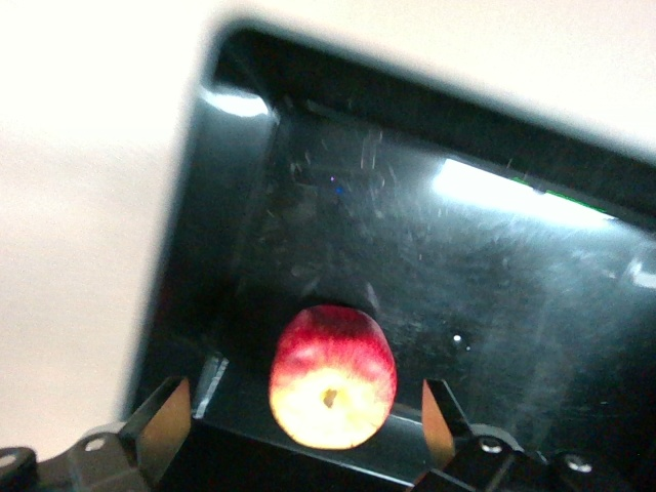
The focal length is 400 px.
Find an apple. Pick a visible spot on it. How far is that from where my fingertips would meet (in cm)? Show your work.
Where the fingertips would meet: at (306, 400), depth ~ 16.4 cm
Apple: at (333, 369), depth ~ 18.6 cm
Ahead = object depth - fingertip depth = 18.6 - 16.4 = 2.2 cm
Right of the fingertips ~ 1.1 cm
Down from the fingertips ~ -0.6 cm
Straight-line distance = sqrt(ahead**2 + right**2 + down**2) = sqrt(2.2**2 + 1.1**2 + (-0.6)**2) = 2.5 cm
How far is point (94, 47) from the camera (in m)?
0.228
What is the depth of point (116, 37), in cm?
22.7
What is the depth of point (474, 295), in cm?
24.8
